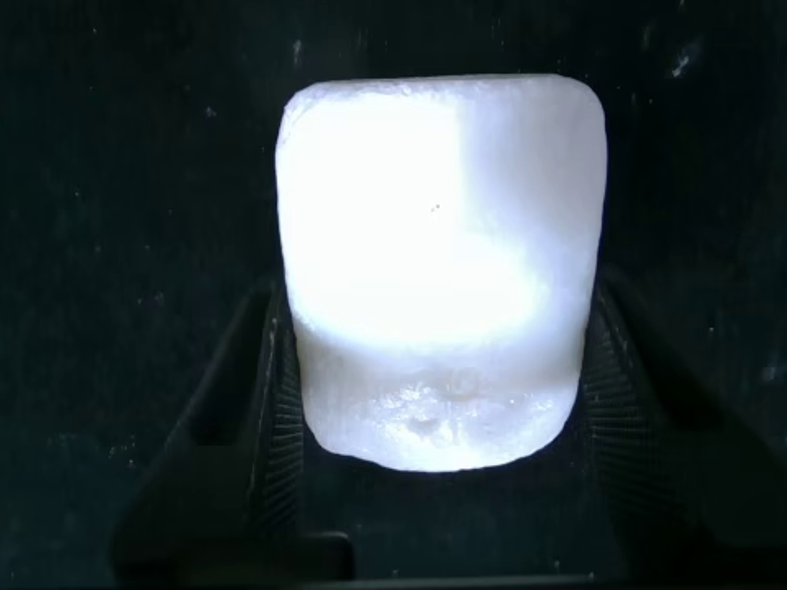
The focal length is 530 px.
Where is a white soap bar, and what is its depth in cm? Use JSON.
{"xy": [441, 171], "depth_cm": 9.3}
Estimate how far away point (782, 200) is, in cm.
11.8
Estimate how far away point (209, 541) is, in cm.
6.8
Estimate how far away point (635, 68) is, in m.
0.104
